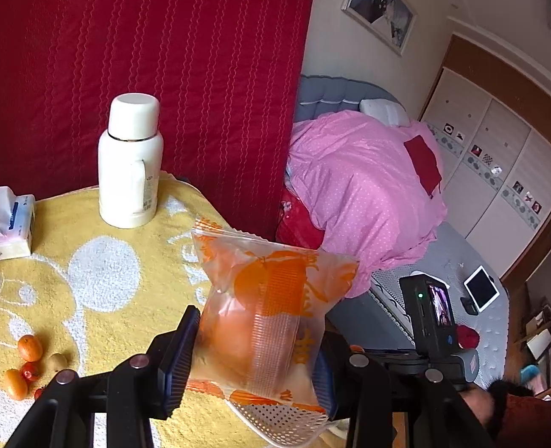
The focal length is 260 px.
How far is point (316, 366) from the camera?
3.68 inches

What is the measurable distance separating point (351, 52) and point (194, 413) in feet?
7.18

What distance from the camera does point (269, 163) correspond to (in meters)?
1.28

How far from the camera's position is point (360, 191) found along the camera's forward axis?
3.794 feet

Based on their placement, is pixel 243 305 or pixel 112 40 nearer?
pixel 243 305

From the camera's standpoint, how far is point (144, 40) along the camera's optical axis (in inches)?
26.10

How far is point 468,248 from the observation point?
1.97 metres

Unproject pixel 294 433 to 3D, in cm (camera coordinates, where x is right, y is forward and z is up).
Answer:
(3.4, 26.6, -27.6)

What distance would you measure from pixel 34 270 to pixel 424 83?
12.994 feet

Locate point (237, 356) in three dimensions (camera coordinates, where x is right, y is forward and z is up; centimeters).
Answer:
(-1.5, 9.5, -5.4)

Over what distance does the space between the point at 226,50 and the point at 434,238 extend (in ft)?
5.98

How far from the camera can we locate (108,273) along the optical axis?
0.36m

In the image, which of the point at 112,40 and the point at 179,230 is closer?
the point at 179,230

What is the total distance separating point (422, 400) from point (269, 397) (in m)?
0.06

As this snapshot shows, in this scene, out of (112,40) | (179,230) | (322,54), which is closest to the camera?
(179,230)

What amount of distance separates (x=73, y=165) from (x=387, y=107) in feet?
7.01

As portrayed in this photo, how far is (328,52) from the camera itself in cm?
148.6

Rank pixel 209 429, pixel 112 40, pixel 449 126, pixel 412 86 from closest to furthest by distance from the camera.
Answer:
1. pixel 209 429
2. pixel 112 40
3. pixel 412 86
4. pixel 449 126

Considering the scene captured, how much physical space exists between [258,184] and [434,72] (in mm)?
3429

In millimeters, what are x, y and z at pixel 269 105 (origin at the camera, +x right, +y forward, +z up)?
(-19, 1133, 553)

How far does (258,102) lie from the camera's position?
109.3 centimetres

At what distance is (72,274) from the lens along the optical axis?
1.086 feet

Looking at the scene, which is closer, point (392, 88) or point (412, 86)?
point (392, 88)
